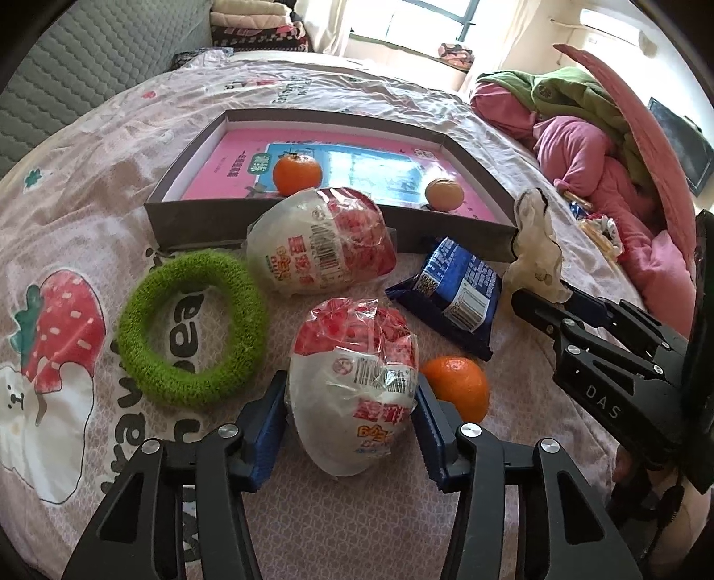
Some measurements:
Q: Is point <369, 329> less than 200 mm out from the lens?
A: Yes.
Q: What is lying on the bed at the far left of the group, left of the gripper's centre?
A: It is a fuzzy green ring.
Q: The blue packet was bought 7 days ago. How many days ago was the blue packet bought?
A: 7 days ago
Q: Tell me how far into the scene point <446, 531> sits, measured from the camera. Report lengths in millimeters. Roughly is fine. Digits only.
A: 87
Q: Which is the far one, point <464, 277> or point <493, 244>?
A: point <493, 244>
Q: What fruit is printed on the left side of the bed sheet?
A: A red strawberry with pale dots is printed there.
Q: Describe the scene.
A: A black two-fingered gripper is closed around a red and white plastic-wrapped item above a patterned bed sheet. Around it are another similar package, a green ring, a blue packet, an orange fruit and a shallow box holding a couple of round items. Folded fabric, rumpled pink and green bedding and a bright window are in the background.
